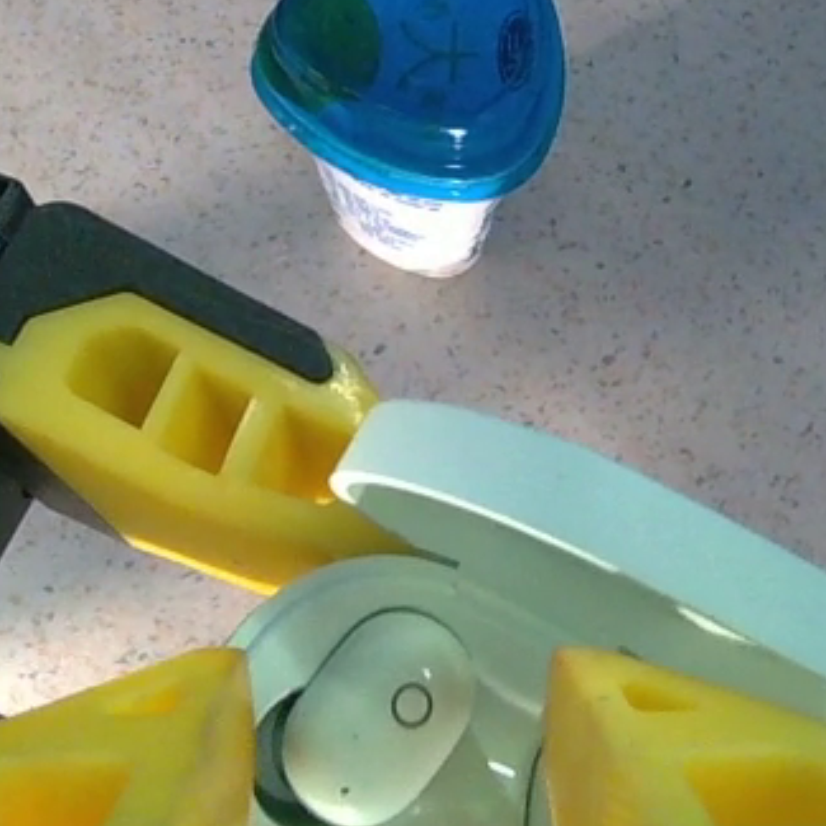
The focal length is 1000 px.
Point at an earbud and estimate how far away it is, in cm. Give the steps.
Position in the image: (374, 725)
Endpoints: (310, 811), (446, 630)
Apparent size = √((446 - 310)² + (811 - 630)²) = 226 px
Actual size ≈ 2.2 cm
Distance from the camera = focal length × actual size / apparent size = 1000 × 2.2 / 226 = 9.7 cm
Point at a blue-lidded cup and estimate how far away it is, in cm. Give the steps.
Position in the image: (410, 59)
Endpoints: (318, 164), (555, 11)
Apparent size = √((555 - 318)² + (164 - 11)²) = 282 px
Actual size ≈ 8.9 cm
Distance from the camera = focal length × actual size / apparent size = 1000 × 8.9 / 282 = 31.6 cm
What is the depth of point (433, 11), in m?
0.32
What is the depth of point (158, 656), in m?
0.34
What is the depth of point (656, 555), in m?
0.08
